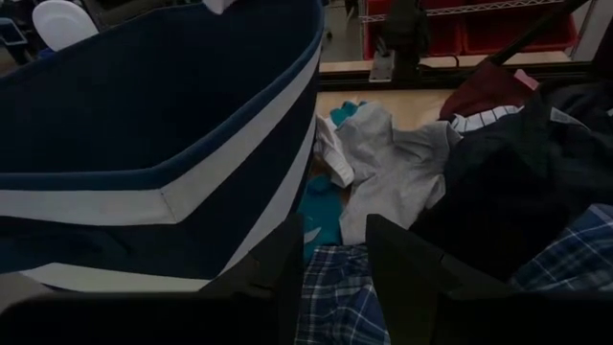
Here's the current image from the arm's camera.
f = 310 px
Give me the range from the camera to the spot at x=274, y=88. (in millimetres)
210 millimetres
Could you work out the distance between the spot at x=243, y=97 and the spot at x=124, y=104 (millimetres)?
174 millimetres
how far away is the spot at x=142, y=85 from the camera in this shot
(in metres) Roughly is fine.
0.45 metres
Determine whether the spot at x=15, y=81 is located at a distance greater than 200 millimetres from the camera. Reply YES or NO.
YES
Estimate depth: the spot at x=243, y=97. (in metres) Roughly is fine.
0.51 metres
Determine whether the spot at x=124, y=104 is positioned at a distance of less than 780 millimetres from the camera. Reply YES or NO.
YES
